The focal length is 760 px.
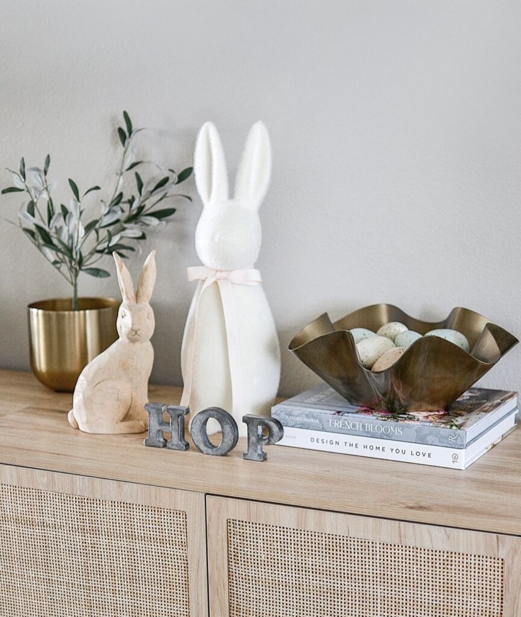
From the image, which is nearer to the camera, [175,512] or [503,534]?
[503,534]

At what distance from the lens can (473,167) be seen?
1.24 m

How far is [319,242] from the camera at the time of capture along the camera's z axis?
1363 millimetres

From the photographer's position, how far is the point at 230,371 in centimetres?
120

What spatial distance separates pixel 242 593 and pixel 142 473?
211 millimetres

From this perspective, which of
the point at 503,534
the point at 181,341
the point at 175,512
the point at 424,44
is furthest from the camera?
the point at 181,341

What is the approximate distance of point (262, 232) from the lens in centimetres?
139

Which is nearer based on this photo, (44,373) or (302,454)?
(302,454)

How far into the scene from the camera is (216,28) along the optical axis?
138cm

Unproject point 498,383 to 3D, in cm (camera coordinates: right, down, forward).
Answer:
(40, 13, 128)

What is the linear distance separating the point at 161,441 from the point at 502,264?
62 cm

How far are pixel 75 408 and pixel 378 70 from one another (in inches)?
29.7

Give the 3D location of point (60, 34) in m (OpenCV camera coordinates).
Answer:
(-0.40, -0.55, 1.50)

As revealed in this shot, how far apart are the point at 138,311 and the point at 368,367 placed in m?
0.37

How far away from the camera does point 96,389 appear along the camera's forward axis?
1.19 metres

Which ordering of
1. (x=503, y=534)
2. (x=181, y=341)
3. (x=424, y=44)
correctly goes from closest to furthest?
(x=503, y=534) → (x=424, y=44) → (x=181, y=341)

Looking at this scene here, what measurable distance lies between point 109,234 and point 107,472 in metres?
0.51

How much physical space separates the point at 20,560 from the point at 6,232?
0.75m

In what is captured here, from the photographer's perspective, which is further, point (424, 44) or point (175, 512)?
point (424, 44)

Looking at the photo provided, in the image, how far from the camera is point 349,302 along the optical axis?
4.45ft

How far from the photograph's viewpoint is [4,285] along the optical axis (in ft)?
5.40

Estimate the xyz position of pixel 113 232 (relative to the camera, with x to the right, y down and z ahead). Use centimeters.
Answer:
(-29, -15, 147)

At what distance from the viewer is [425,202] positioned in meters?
1.28
